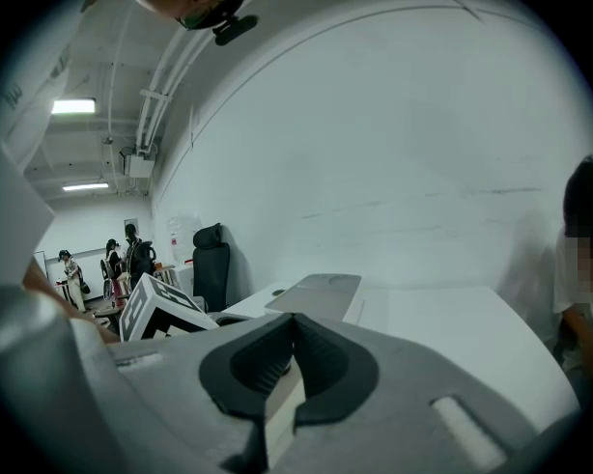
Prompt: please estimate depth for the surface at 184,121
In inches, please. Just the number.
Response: 54.4

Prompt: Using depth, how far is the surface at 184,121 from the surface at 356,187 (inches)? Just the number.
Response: 94.7

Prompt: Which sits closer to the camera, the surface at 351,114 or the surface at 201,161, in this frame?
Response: surface at 351,114

